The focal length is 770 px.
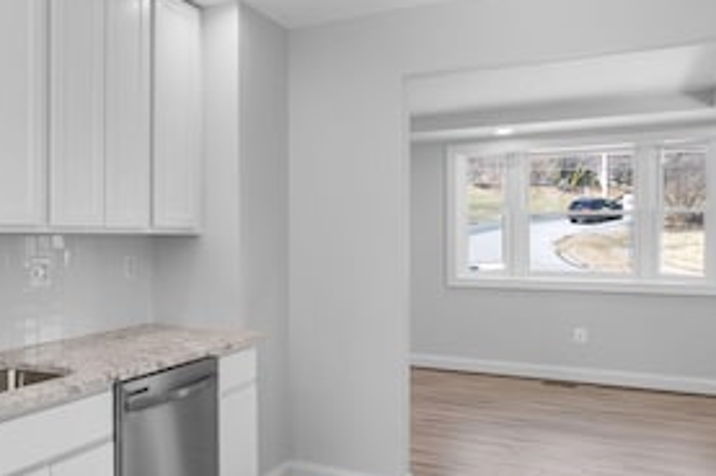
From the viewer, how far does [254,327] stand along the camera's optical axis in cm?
379

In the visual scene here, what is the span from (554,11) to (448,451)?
2.78m

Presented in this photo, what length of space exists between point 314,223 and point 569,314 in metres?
4.08

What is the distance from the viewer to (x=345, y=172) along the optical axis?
410 centimetres

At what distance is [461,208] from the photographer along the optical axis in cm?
796

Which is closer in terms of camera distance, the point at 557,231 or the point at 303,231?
the point at 303,231

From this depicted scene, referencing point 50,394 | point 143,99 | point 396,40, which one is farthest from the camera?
point 396,40

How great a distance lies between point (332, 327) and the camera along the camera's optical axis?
13.5 feet

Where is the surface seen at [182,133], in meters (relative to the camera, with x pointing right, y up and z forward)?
(-0.83, 0.49, 3.52)

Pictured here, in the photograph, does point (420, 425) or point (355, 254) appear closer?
point (355, 254)

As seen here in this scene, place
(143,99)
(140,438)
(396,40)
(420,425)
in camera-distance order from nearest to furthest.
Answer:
(140,438) → (143,99) → (396,40) → (420,425)

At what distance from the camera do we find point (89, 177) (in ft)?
9.29

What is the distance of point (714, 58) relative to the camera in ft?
17.1

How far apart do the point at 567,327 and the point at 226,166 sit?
4771 millimetres

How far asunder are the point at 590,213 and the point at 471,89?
2219 mm

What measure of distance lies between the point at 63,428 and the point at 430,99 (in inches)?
185

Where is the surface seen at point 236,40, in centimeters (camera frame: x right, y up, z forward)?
(-60, 95, 364)

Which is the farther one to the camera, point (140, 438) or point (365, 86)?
point (365, 86)

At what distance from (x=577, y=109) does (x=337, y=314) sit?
11.8 feet

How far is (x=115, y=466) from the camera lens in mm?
2519

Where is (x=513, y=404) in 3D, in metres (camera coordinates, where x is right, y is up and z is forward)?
(1.15, -1.32, 6.50)

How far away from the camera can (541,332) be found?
7643 mm

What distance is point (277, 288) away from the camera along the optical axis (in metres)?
4.08
